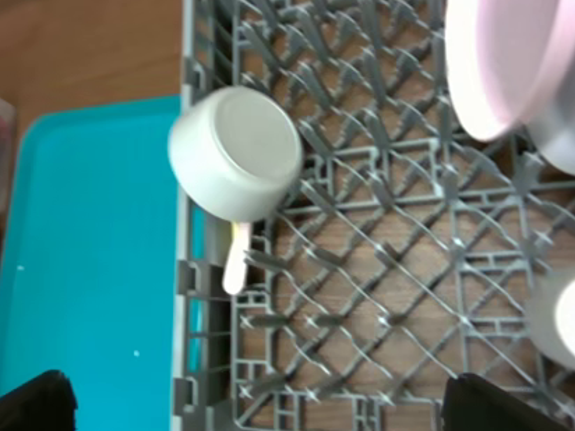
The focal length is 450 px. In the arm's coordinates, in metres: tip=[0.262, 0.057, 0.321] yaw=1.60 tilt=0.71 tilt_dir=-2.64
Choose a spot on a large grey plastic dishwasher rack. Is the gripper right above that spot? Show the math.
Large grey plastic dishwasher rack: at (409, 239)
Spot straight below the gripper: (398, 337)
Error right in the picture ≈ 0.014 m
Error up in the picture ≈ 0.085 m
Picture right, in the arm's axes = (cos(yaw), sin(yaw)) = (cos(1.60), sin(1.60)) = (-0.029, 1.000)
Picture up, in the arm's axes = (-sin(yaw), cos(yaw)) = (-1.000, -0.029)
Move = error right × picture right + error up × picture up = 0.014 × (-0.029, 1.000) + 0.085 × (-1.000, -0.029) = (-0.085, 0.012) m
New position = tip + move = (0.262, 0.057) + (-0.085, 0.012) = (0.177, 0.069) m
Length of the move = √((-0.085)² + 0.012²) = 0.086 m
Lined up (within 0.02 m)? 0.086 ≥ 0.02, so no
